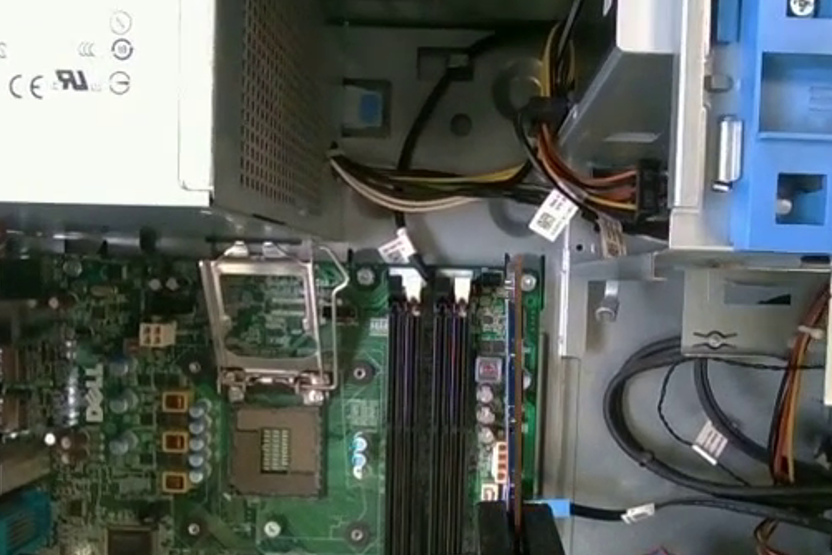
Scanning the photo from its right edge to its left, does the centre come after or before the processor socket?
before
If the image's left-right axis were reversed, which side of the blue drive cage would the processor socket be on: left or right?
right
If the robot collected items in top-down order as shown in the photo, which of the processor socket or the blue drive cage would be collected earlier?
the blue drive cage
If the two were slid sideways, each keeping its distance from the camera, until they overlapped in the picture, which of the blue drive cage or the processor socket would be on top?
the blue drive cage
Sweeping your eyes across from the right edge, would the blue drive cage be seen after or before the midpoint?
before
